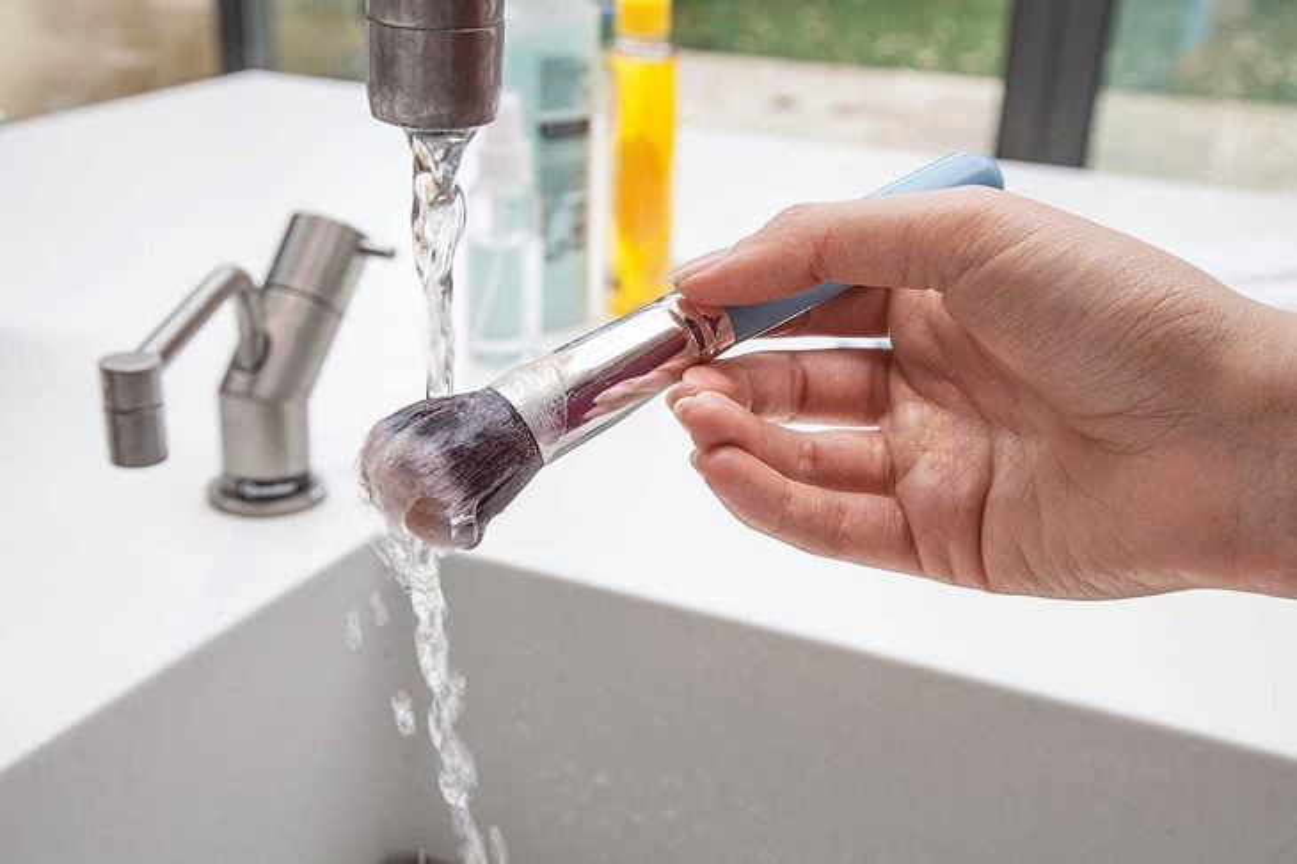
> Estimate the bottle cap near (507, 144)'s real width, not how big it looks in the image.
1.1 inches.
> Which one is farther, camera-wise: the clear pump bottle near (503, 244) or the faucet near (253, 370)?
The clear pump bottle.
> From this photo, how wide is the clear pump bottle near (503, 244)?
1.7 inches.
